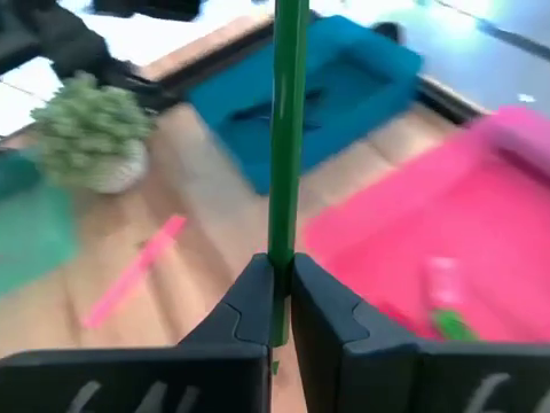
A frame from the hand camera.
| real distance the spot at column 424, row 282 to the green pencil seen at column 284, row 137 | 31.3cm. |
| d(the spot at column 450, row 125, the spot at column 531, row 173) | 10.4cm. |
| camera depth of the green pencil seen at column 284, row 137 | 9.1cm. |
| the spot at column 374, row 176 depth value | 44.2cm. |
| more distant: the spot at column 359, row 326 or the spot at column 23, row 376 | The spot at column 359, row 326. |
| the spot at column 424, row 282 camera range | 35.9cm. |
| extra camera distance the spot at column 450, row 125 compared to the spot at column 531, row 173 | 6.3cm. |
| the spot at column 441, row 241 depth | 38.0cm. |
